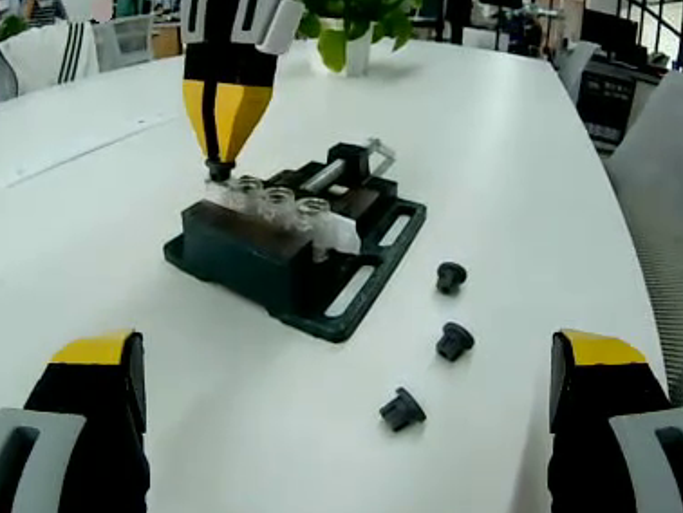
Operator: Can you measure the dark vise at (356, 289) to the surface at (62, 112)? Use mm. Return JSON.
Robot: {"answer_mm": 655}
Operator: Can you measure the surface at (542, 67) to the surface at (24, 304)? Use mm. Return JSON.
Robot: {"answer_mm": 1630}
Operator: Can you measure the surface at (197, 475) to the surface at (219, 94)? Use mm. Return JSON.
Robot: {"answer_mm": 185}
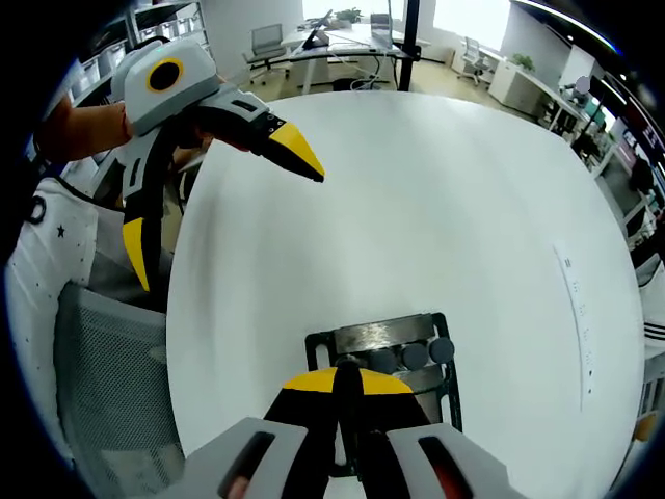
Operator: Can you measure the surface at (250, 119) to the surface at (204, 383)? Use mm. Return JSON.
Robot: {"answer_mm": 256}
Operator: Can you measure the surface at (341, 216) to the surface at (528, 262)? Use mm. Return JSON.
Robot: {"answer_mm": 268}
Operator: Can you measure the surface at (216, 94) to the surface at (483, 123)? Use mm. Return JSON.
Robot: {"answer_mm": 544}
